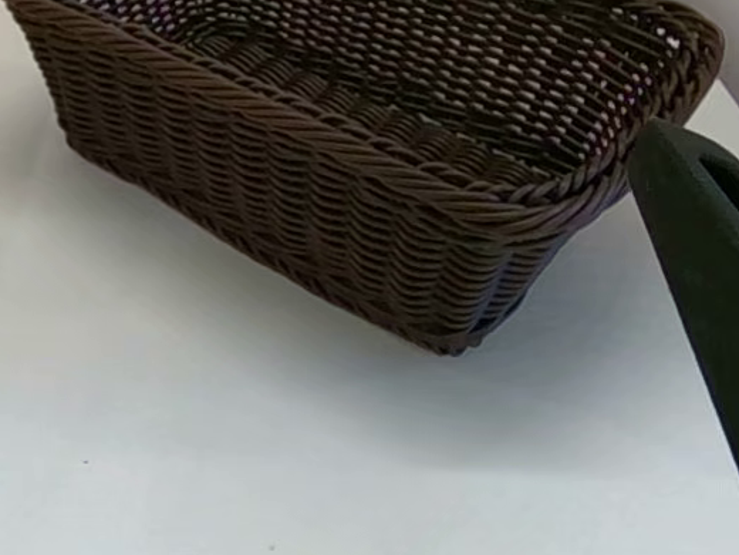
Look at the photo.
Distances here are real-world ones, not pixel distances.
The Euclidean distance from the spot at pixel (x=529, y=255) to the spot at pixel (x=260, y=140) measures 10.2 cm.
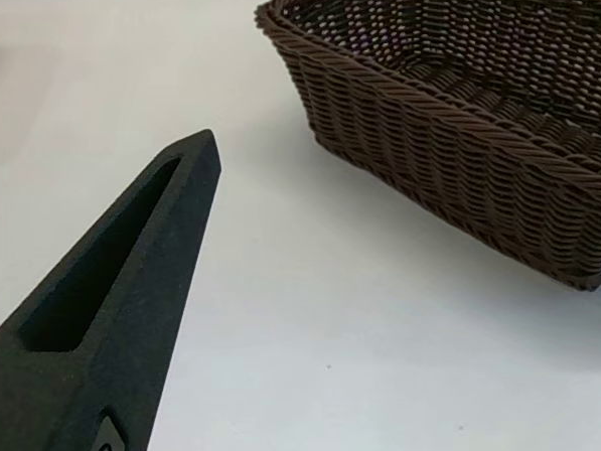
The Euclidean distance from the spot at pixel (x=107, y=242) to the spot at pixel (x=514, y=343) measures 25.8 cm.
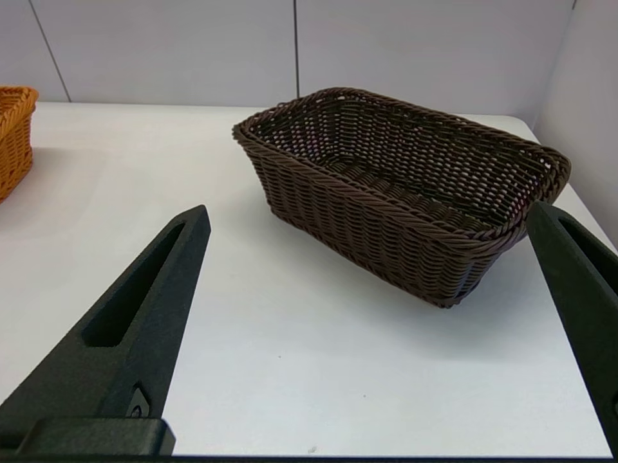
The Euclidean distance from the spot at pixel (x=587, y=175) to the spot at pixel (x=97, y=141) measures 66.3 cm.
